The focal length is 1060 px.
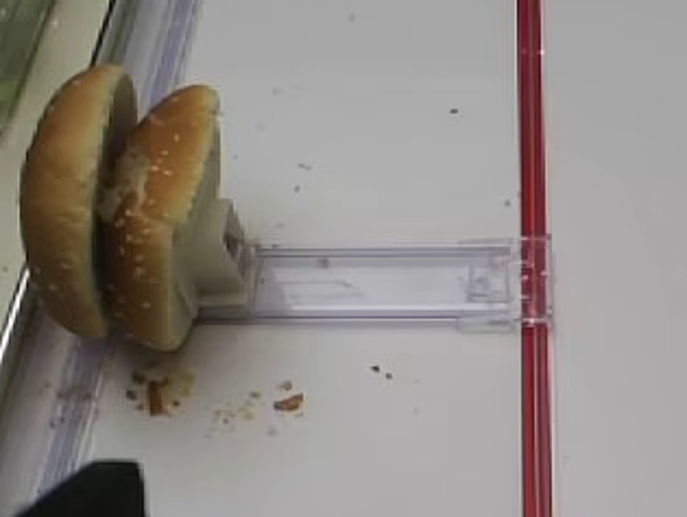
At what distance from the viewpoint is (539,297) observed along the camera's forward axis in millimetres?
397

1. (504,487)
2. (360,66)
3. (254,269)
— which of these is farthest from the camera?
(360,66)

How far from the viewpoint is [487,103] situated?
462mm

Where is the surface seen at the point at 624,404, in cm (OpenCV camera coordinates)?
(9.9, 5.2, 36.6)

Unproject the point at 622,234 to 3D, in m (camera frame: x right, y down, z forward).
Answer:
(0.110, -0.009, 0.410)

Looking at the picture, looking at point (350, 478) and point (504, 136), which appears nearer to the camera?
point (350, 478)

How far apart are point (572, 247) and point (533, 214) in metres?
0.02

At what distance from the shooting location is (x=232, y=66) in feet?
1.62

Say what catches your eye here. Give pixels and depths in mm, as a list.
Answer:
- sesame bun halves [123,208]: 346 mm

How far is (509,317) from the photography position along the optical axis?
1.292ft

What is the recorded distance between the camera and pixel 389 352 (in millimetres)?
392

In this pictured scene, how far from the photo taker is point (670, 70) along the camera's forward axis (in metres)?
0.46

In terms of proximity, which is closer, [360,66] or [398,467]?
[398,467]

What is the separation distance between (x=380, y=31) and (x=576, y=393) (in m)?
0.21

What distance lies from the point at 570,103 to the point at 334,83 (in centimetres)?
10.6

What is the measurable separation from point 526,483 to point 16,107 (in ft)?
0.93

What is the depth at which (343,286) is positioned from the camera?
0.41 metres

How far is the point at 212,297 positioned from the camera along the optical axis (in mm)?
404
